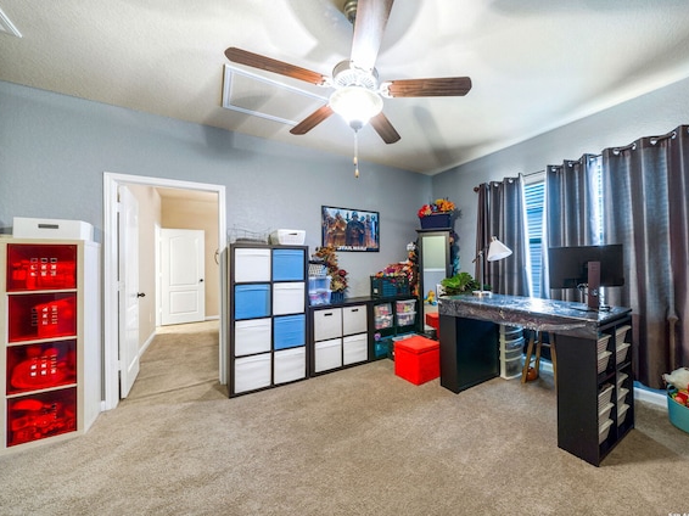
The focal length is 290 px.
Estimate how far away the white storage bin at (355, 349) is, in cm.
343.4
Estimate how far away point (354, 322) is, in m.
3.45
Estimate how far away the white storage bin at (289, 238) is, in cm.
302.7
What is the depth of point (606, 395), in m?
1.80
